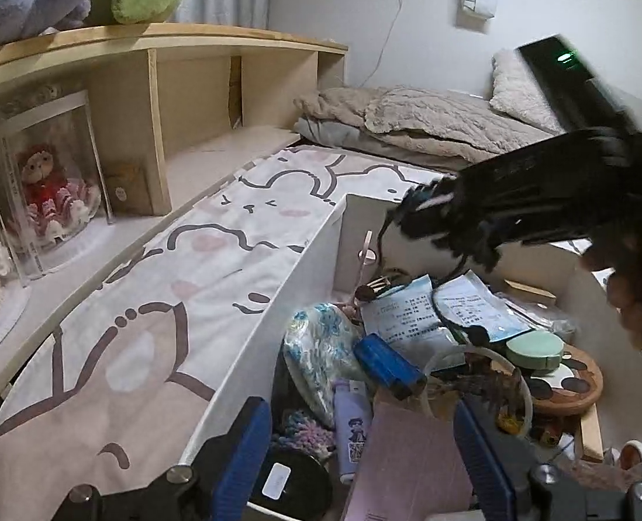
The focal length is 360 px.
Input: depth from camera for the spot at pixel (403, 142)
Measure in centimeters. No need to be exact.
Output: 87cm
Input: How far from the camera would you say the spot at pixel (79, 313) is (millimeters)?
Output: 313mm
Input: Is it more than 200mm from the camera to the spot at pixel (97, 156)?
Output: yes
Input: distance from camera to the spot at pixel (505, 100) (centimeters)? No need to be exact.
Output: 89cm
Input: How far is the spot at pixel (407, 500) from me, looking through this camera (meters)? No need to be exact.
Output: 0.15m
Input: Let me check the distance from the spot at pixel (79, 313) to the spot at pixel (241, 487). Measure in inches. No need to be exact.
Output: 13in
